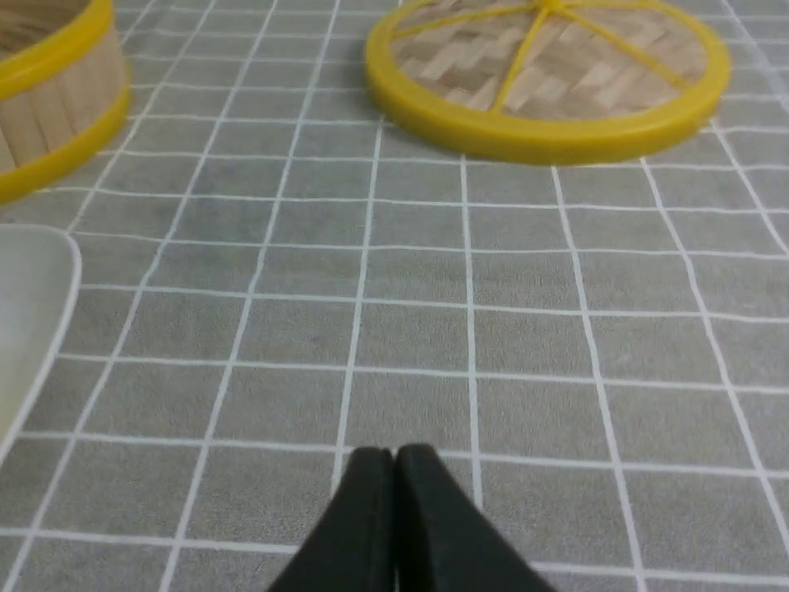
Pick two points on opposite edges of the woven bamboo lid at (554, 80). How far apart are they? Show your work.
True span ~ 21.2 cm
Edges: (371, 80), (726, 80)
Apparent span = 726 - 371 = 355 px
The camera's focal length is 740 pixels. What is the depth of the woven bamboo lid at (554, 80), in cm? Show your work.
Distance from the camera = focal length * true span / apparent span = 740 * 21.2 / 355 = 44.2 cm
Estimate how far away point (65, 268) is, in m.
0.312
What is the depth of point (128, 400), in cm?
29.0
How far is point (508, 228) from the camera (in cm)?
37.0
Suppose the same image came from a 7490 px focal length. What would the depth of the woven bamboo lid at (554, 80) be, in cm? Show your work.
Distance from the camera = focal length * true span / apparent span = 7490 * 21.2 / 355 = 447.3 cm
